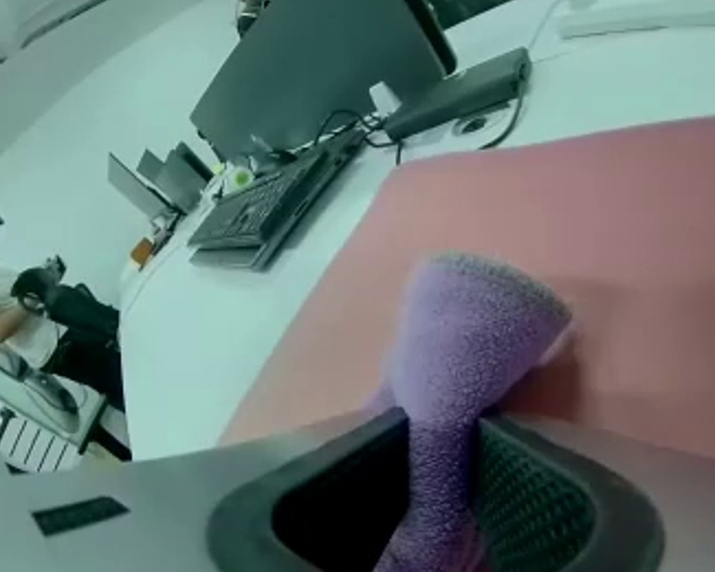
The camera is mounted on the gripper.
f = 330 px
[INFO] the cloth @ (454, 357) depth (from camera): 0.10 m
[INFO] range offset the surface at (247, 157) behind the surface at (282, 394): 0.65 m
[INFO] the surface at (183, 93) depth value: 3.52 m
[INFO] the surface at (190, 135)-the surface at (507, 254) closer to camera: The surface at (507, 254)
